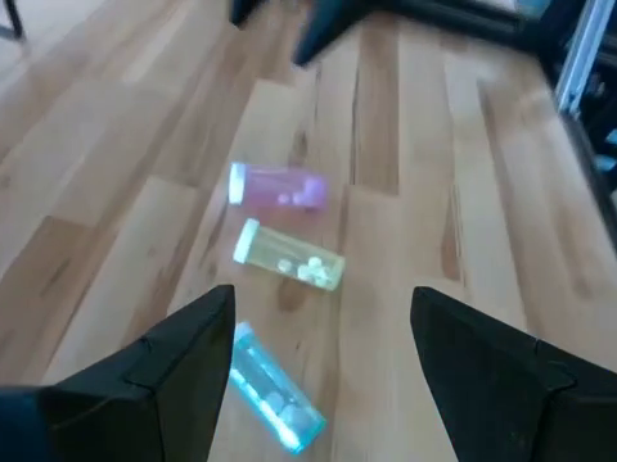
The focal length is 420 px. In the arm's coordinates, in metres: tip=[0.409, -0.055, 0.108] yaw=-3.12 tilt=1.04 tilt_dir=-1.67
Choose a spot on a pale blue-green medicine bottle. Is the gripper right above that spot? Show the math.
Pale blue-green medicine bottle: pixel (274, 397)
Spot straight below the gripper: (267, 421)
Error right in the picture ≈ 0.003 m
Error up in the picture ≈ 0.010 m
Picture right, in the arm's axes = (cos(yaw), sin(yaw)) = (cos(-3.12), sin(-3.12)) = (-1.000, -0.022)
Picture up, in the arm's axes = (-sin(yaw), cos(yaw)) = (0.022, -1.000)
Move = error right * picture right + error up * picture up = 0.003 * (-1.000, -0.022) + 0.010 * (0.022, -1.000) = (-0.003, -0.010) m
Goal = tip + move = (0.409, -0.055) + (-0.003, -0.010) = (0.406, -0.065) m
Distance to move = sqrt((-0.003)^2 + (-0.010)^2) = 0.010 m
Lined up (within 0.02 m)? 0.010 < 0.02, so yes
